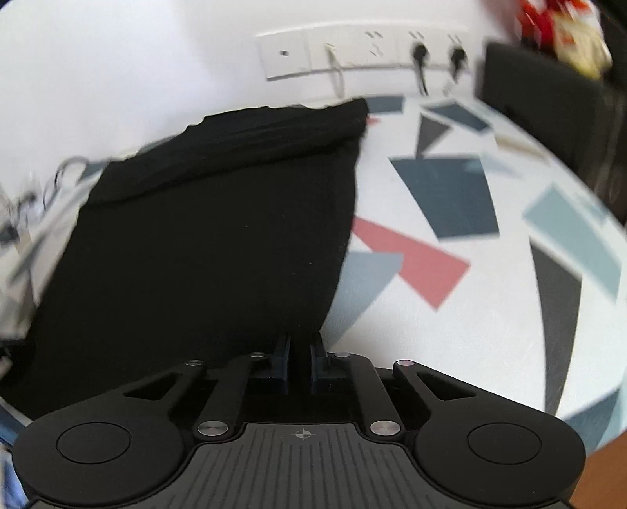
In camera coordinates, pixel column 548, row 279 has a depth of 0.168 metres.
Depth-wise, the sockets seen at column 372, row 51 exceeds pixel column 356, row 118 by 0.071 metres.
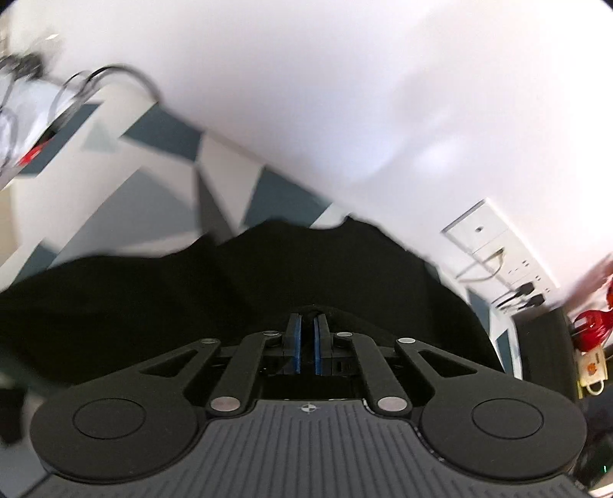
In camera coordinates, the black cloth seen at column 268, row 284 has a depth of 0.274 metres.
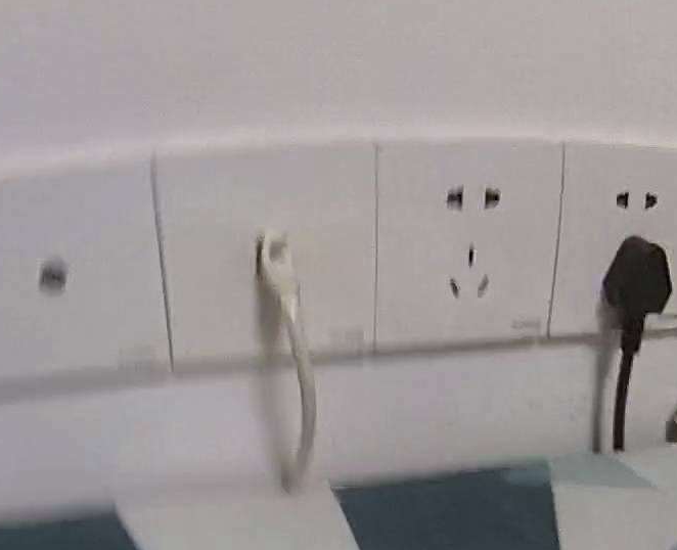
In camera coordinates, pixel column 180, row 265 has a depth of 0.299 metres.
